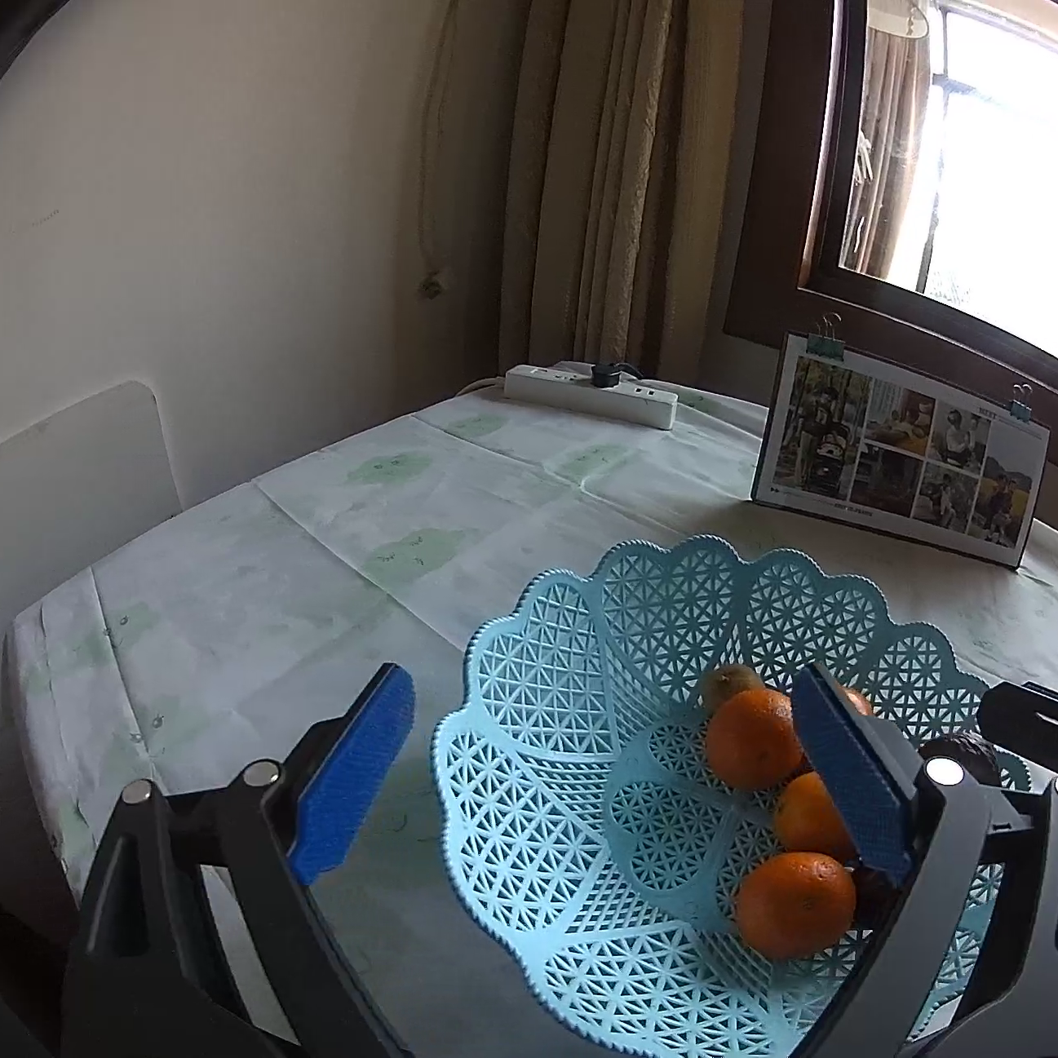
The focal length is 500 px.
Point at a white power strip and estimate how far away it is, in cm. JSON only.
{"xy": [642, 404], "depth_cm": 50.9}
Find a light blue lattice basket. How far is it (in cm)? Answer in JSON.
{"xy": [596, 849], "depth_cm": 15.4}
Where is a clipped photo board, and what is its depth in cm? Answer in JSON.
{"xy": [873, 444], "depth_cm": 37.2}
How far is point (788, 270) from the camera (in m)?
0.729
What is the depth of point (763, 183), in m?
0.675
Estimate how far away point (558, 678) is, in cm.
19.4
